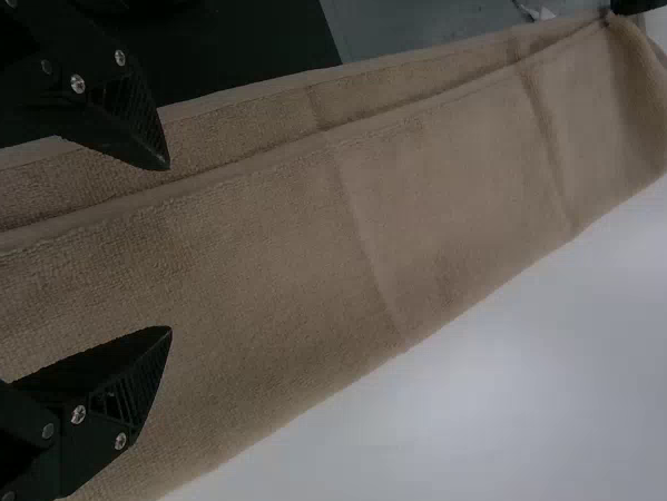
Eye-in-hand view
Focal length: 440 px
Measured from the camera, the spot at pixel [506, 334] is 34.7 centimeters away.
From where the picture was taken, the spot at pixel [657, 134] is about 42.0 centimeters away.
From where the picture was taken, the spot at pixel [173, 403] is about 21.7 centimeters away.
In this image, the depth of the spot at pixel [39, 341] is roughly 19.1 centimeters.
Relative to the camera, the spot at pixel [267, 275] sits at a depth of 24.1 centimeters.
Of the two, the spot at pixel [537, 469] and the spot at pixel [118, 37], the one nearest the camera is the spot at pixel [537, 469].
